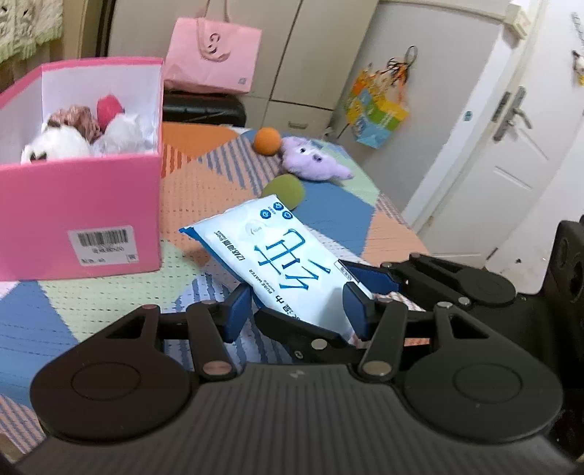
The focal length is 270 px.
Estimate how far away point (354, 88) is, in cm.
97.3
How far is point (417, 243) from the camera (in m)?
0.36
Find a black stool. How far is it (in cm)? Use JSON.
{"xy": [204, 108], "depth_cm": 81.1}
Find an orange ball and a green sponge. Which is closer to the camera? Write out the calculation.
Orange ball: pixel (267, 141), depth ≈ 38.3 cm
Green sponge: pixel (285, 190), depth ≈ 29.7 cm
Comparison: 29.7 < 38.3
Closer to the camera: green sponge
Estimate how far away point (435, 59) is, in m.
0.70
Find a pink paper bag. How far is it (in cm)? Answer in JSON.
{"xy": [212, 55], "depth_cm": 76.1}
